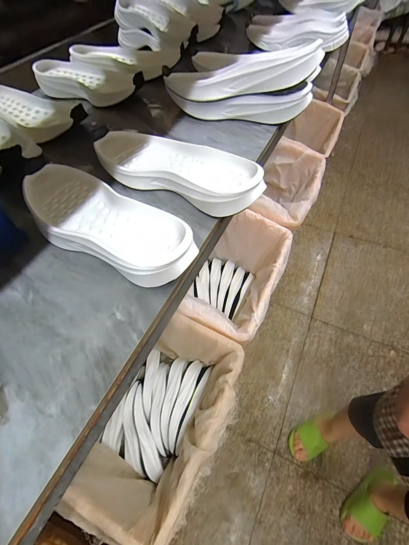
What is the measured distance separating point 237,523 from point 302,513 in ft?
0.75

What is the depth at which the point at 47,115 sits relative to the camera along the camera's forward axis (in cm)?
55.0

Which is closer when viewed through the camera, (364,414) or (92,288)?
(92,288)

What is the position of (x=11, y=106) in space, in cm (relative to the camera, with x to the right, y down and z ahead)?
(-41.3, -35.4, 55.3)

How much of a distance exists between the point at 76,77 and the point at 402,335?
61.79 inches

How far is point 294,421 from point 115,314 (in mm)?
1049

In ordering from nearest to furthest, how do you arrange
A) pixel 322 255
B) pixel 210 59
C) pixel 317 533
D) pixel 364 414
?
pixel 210 59, pixel 364 414, pixel 317 533, pixel 322 255

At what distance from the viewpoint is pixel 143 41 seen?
79.6 centimetres

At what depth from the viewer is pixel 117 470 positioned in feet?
2.55

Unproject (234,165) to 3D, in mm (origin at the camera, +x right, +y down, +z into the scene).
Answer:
(44, -157, 378)

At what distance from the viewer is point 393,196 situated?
1733 millimetres

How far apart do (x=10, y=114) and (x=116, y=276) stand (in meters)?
0.49

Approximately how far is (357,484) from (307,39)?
1.44 meters

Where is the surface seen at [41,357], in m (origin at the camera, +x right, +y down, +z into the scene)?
(-0.171, 0.090, 0.271)

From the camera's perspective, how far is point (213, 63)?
0.63 meters

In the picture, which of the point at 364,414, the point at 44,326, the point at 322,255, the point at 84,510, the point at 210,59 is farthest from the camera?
the point at 322,255

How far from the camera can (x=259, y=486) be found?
94.9 cm

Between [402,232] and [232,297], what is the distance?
120.9cm

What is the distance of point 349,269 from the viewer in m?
1.44

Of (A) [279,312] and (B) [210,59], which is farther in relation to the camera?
(A) [279,312]

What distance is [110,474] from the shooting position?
0.75 meters

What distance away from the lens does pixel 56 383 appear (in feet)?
0.84

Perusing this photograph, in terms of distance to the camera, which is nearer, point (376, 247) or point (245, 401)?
point (245, 401)
